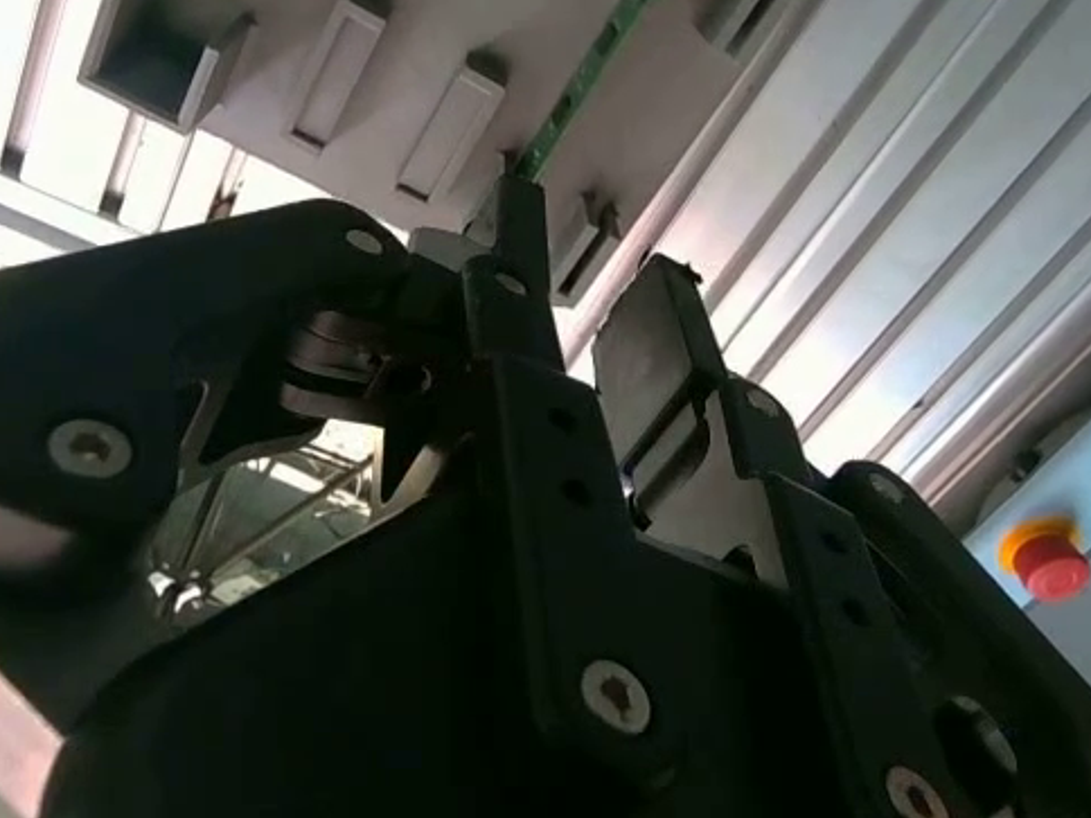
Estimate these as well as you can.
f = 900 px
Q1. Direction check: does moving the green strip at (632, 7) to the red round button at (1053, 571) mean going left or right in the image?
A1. right

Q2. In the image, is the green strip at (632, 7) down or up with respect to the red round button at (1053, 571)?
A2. up

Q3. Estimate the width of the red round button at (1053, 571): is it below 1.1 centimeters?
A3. no

